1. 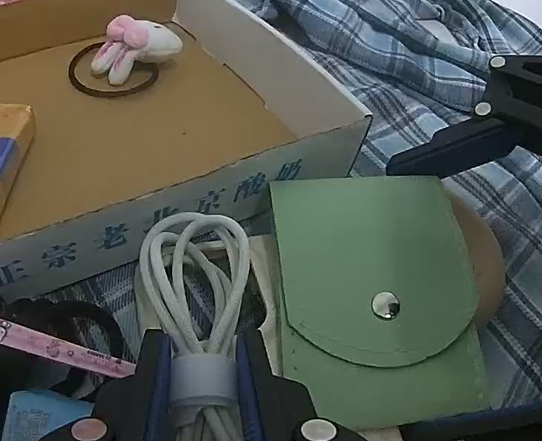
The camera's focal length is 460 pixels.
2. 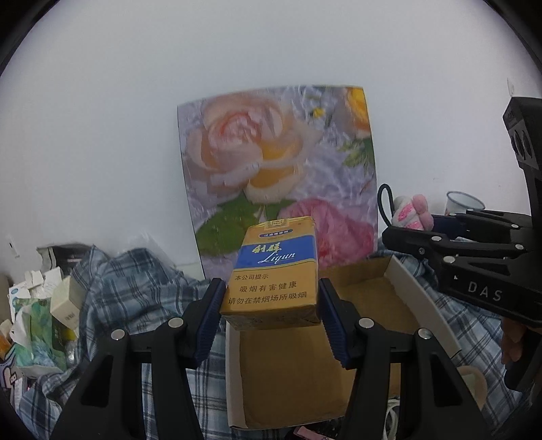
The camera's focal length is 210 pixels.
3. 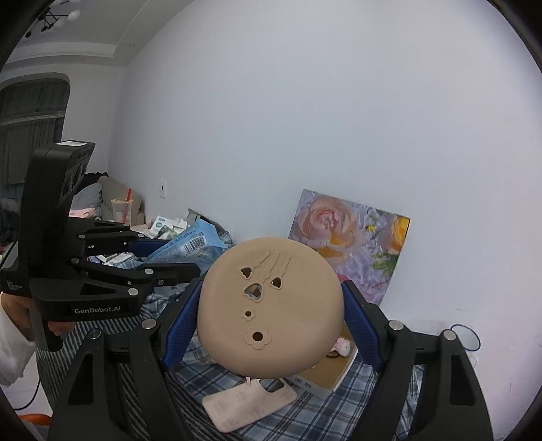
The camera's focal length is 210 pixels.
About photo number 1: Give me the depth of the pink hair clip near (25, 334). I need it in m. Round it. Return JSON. {"answer_m": 0.11}
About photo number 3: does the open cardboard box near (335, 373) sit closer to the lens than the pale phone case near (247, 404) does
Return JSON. {"answer": false}
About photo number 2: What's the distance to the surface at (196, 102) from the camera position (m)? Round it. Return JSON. {"answer_m": 0.26}
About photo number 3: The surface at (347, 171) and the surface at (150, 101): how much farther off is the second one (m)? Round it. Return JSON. {"answer_m": 0.66}
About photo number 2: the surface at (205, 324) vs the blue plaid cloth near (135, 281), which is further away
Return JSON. {"answer": "blue plaid cloth near (135, 281)"}
